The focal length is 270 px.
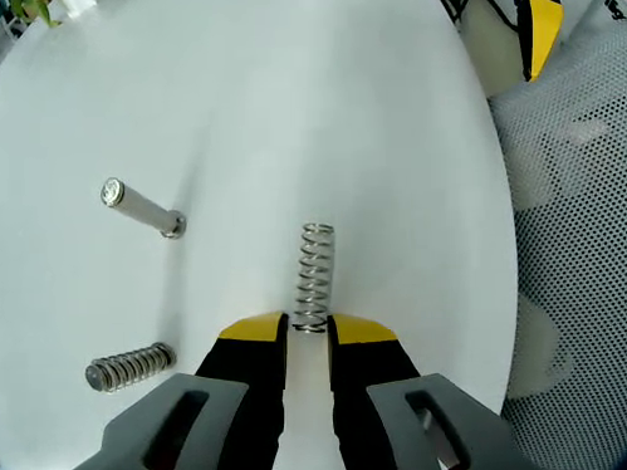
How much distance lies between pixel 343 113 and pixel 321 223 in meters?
0.070

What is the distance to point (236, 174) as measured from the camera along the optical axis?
14.1 cm

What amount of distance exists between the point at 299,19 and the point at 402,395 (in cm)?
25.2

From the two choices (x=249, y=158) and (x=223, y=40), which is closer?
(x=249, y=158)

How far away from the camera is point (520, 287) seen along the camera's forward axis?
152 mm

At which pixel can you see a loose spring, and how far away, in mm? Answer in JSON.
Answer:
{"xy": [314, 265], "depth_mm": 127}

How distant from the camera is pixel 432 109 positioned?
153 mm

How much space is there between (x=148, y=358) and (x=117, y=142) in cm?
14.7

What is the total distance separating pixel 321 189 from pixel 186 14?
238 millimetres

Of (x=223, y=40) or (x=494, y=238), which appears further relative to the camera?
(x=223, y=40)

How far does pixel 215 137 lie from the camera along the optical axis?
0.145 meters

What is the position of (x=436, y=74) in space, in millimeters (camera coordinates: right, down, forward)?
(97, -118, 160)

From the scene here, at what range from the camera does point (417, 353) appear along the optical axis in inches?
4.87

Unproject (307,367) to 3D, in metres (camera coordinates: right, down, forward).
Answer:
(-0.002, 0.067, 0.122)

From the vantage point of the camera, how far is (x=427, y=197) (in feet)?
0.460

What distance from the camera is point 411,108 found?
0.152m

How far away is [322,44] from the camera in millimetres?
163
